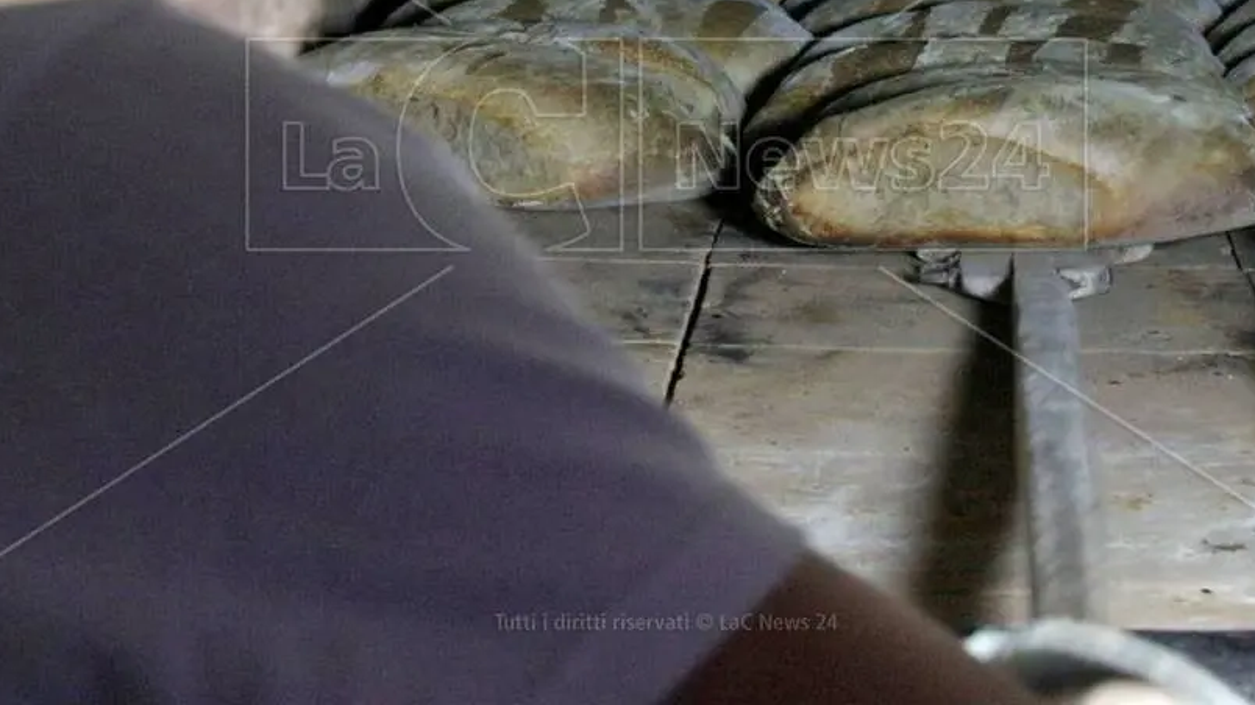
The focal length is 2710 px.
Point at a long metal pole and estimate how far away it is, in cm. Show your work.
Pixel: (1054, 442)
Edge pixels: (1038, 255), (1070, 618)
Apparent span = √((1070 − 1038)² + (618 − 255)²) = 364 px
True span ≈ 23.0 cm
Depth = focal length × true span / apparent span = 2710 × 23.0 / 364 = 171.2 cm
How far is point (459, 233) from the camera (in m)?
1.154
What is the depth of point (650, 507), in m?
1.160
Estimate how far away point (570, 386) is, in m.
1.152
